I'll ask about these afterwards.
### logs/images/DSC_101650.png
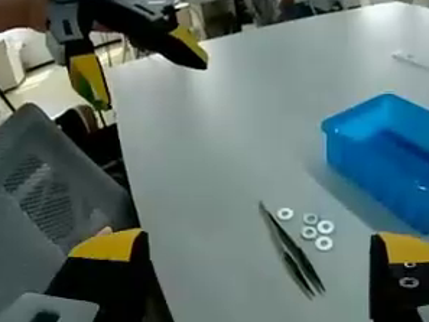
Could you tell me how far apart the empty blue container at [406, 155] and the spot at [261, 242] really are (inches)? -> approx. 8 inches
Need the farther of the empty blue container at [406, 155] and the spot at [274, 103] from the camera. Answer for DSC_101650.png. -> the spot at [274, 103]
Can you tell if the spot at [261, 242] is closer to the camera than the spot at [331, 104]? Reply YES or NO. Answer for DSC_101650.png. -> YES
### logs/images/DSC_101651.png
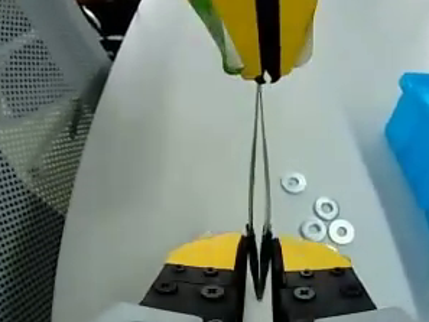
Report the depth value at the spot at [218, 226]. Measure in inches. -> approx. 7 inches
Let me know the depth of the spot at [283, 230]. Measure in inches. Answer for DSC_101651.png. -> approx. 7 inches
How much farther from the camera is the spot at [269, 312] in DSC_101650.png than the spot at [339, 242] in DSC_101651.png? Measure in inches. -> 2 inches
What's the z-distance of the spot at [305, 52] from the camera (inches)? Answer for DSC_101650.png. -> approx. 26 inches
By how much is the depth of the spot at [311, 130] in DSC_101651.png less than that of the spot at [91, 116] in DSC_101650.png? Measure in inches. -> 37 inches
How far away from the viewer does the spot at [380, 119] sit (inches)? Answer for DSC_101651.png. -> approx. 9 inches
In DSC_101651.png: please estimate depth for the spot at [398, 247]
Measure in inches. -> approx. 6 inches
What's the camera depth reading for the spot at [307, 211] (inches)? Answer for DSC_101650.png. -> approx. 12 inches
